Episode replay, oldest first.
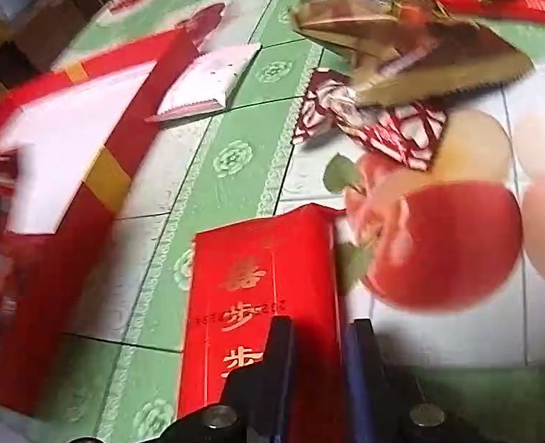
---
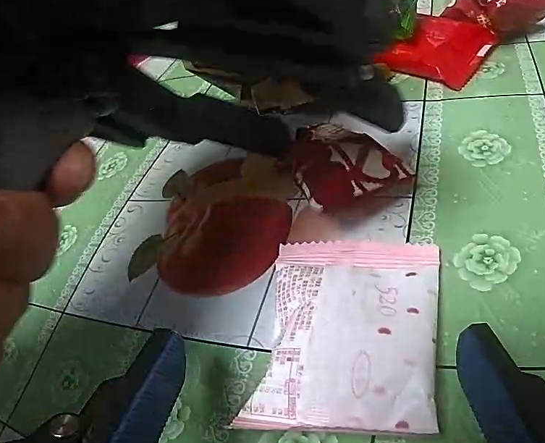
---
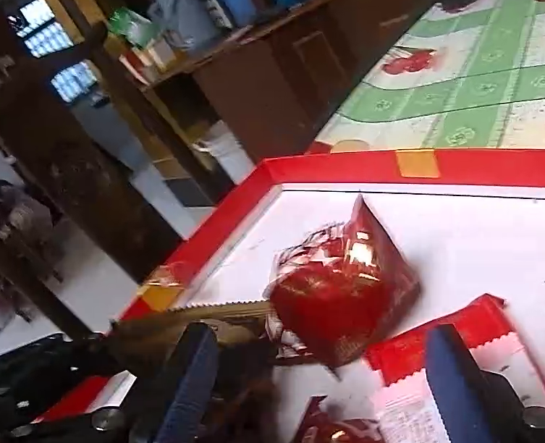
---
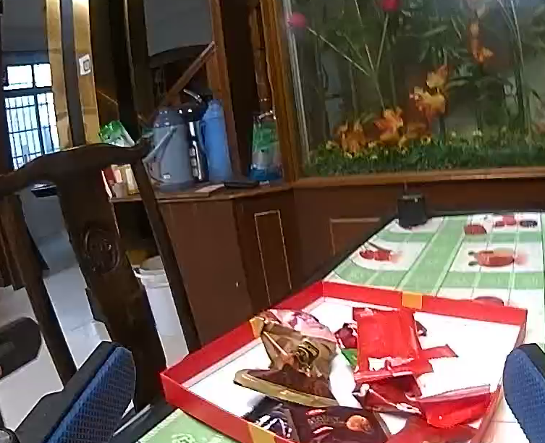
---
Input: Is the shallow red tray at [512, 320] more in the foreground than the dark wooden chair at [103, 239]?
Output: Yes
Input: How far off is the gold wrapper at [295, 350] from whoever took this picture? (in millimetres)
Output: 370mm
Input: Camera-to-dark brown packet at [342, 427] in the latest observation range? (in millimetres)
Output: 298mm
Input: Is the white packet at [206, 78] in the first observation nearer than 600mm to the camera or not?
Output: Yes
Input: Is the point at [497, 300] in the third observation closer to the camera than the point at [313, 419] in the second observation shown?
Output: No
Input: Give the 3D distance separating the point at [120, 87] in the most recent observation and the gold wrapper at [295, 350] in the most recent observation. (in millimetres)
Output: 2177mm
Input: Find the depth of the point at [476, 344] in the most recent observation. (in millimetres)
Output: 395mm
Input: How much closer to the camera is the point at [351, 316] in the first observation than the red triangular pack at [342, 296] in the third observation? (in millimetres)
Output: 26mm
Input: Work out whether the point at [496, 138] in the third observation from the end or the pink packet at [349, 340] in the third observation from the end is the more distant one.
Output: The point at [496, 138] in the third observation from the end
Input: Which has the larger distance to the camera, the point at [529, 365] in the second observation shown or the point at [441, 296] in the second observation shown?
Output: The point at [441, 296] in the second observation shown
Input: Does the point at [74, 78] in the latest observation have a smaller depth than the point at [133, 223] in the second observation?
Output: No
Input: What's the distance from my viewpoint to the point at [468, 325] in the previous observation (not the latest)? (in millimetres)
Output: 145mm
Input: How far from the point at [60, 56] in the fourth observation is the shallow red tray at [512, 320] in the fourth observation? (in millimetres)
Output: 2482mm
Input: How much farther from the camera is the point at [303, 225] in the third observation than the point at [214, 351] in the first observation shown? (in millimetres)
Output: 152mm
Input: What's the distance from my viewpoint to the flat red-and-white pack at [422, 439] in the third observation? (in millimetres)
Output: 114mm
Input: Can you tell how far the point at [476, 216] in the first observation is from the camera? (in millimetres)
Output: 139mm
